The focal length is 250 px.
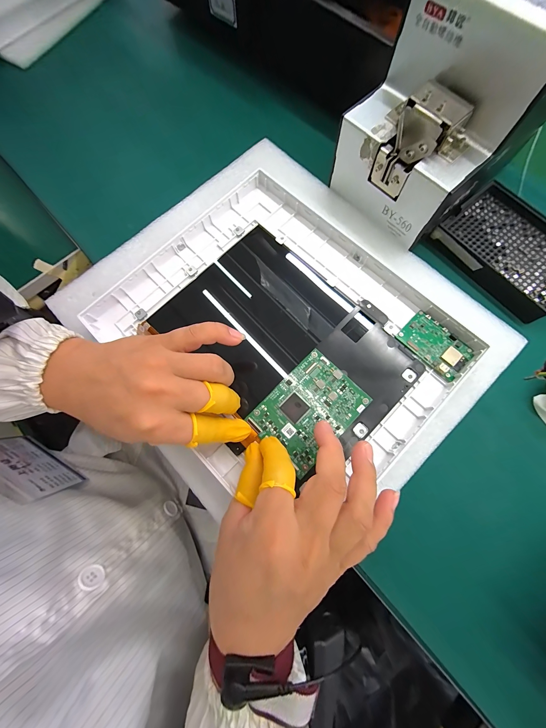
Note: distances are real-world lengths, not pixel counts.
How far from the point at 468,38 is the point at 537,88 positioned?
0.061 m

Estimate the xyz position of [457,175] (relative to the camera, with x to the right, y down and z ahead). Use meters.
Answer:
(0.154, -0.157, 0.211)

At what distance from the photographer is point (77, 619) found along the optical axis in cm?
19.2

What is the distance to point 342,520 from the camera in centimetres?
15.7

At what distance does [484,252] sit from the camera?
0.269 meters

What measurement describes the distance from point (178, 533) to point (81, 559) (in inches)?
3.79

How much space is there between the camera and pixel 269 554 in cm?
14.4

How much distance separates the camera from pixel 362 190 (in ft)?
0.886

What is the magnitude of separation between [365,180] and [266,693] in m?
0.404

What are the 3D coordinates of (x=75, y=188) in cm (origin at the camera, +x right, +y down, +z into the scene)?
(-55.0, -48.7, 70.4)

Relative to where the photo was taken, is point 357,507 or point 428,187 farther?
point 428,187

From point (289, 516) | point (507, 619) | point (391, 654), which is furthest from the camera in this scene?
point (391, 654)

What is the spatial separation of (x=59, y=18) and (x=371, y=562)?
940 mm

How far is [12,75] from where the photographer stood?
1.518 feet

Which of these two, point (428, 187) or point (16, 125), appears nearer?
point (428, 187)

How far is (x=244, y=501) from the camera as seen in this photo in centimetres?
18.4

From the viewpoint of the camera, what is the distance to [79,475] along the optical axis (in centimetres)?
29.4

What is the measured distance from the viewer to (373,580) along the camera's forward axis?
216mm

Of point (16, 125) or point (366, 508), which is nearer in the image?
point (366, 508)

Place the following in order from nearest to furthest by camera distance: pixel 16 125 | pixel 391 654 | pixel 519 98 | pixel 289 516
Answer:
pixel 289 516
pixel 519 98
pixel 391 654
pixel 16 125

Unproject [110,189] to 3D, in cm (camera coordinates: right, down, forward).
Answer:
(-47.4, -50.9, 73.8)

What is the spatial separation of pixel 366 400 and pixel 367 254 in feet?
0.487

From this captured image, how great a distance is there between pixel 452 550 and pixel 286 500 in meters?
0.195
